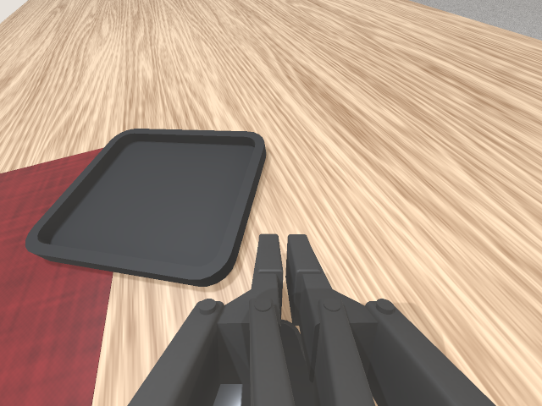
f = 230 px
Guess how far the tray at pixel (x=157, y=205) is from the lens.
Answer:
Its depth is about 6.7in.
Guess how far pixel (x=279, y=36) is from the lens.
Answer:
Its depth is about 13.7in.
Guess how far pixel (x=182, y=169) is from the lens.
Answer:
Its depth is about 7.5in.
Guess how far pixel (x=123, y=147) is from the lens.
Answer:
Its depth is about 8.5in.
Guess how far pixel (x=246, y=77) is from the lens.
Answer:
Its depth is about 11.1in.
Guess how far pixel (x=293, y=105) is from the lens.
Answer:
Its depth is about 9.2in.
